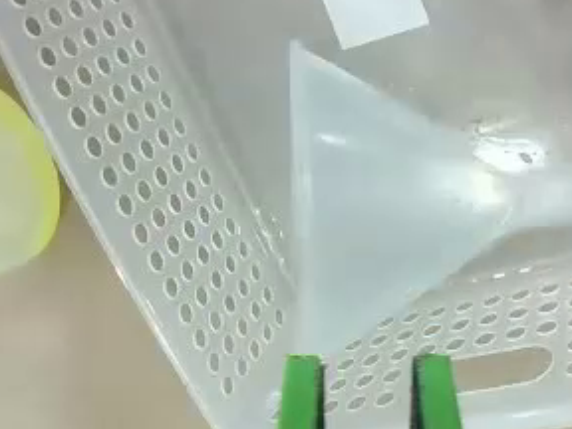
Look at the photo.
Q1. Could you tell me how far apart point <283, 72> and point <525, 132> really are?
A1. 0.097m

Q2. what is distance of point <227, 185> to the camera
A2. 0.307m

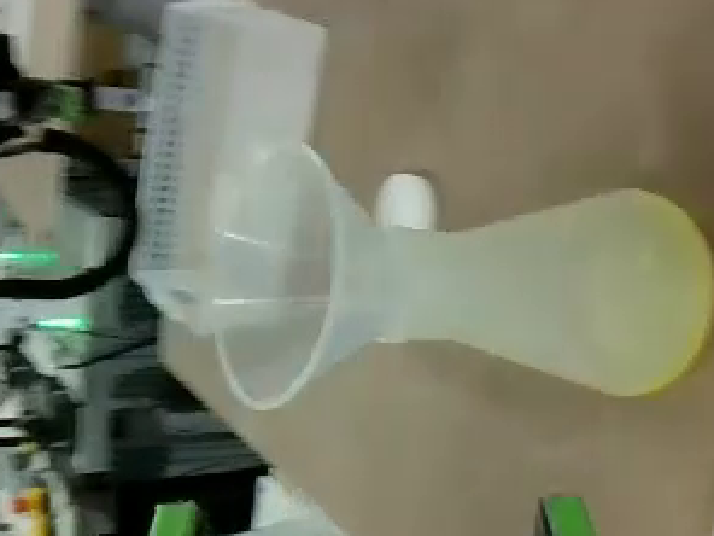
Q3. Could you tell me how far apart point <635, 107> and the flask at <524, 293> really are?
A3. 0.160m

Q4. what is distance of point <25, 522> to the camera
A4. 1.925m

